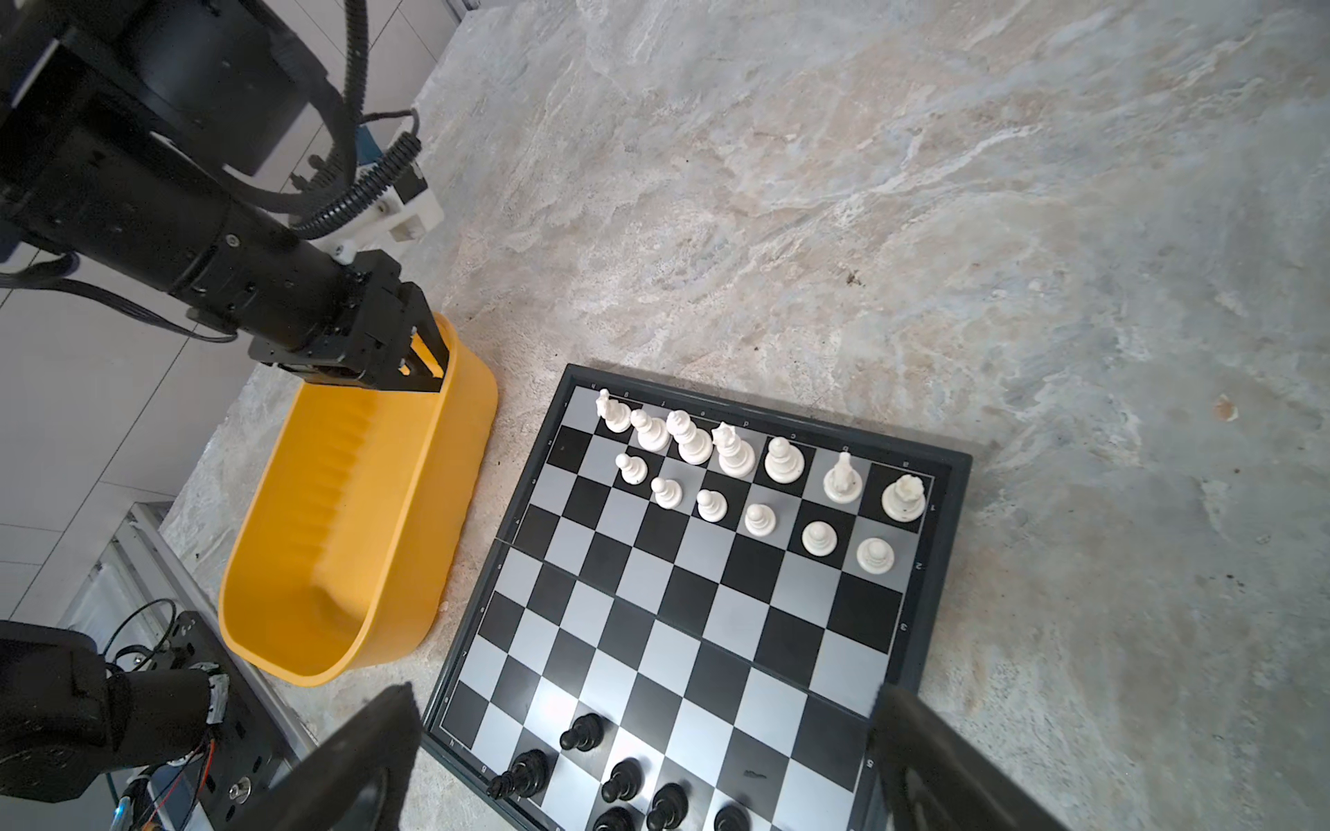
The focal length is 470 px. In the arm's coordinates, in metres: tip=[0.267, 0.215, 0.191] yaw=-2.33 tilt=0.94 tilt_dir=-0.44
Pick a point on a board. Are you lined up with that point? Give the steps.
Board: pixel (727, 645)
Spot straight below the gripper: (761, 682)
Offset right in the picture ≈ -0.015 m
Offset up in the picture ≈ 0.016 m
Picture right, in the arm's axes = (cos(yaw), sin(yaw)) = (cos(-2.33), sin(-2.33)) = (-0.688, -0.725)
Picture up, in the arm's axes = (-sin(yaw), cos(yaw)) = (0.725, -0.688)
Move = offset right × picture right + offset up × picture up = -0.015 × (-0.688, -0.725) + 0.016 × (0.725, -0.688) = (0.022, 0.000) m
Goal = tip + move = (0.267, 0.215) + (0.022, 0.000) = (0.289, 0.215) m
Length of the move = √(0.022² + 0.000²) = 0.022 m
Lined up (within 0.02 m)? 0.022 ≥ 0.02, so no
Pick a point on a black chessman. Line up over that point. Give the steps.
Black chessman: pixel (524, 780)
Spot straight below the gripper: (761, 682)
Offset right in the picture ≈ -0.128 m
Offset up in the picture ≈ -0.045 m
Picture right, in the arm's axes = (cos(yaw), sin(yaw)) = (cos(-2.33), sin(-2.33)) = (-0.688, -0.725)
Picture up, in the arm's axes = (-sin(yaw), cos(yaw)) = (0.725, -0.688)
Move = offset right × picture right + offset up × picture up = -0.128 × (-0.688, -0.725) + (-0.045) × (0.725, -0.688) = (0.055, 0.124) m
Goal = tip + move = (0.267, 0.215) + (0.055, 0.124) = (0.322, 0.339) m
Length of the move = √(0.055² + 0.124²) = 0.136 m
Already lined up (within 0.02 m)? 0.136 ≥ 0.02, so no
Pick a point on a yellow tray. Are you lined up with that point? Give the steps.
Yellow tray: pixel (334, 581)
Spot straight below the gripper: (761, 682)
Offset right in the picture ≈ -0.343 m
Offset up in the picture ≈ 0.069 m
Picture right, in the arm's axes = (cos(yaw), sin(yaw)) = (cos(-2.33), sin(-2.33)) = (-0.688, -0.725)
Picture up, in the arm's axes = (-sin(yaw), cos(yaw)) = (0.725, -0.688)
Move = offset right × picture right + offset up × picture up = -0.343 × (-0.688, -0.725) + 0.069 × (0.725, -0.688) = (0.286, 0.201) m
Goal = tip + move = (0.267, 0.215) + (0.286, 0.201) = (0.553, 0.416) m
Length of the move = √(0.286² + 0.201²) = 0.350 m
Lined up (within 0.02 m)? 0.350 ≥ 0.02, so no
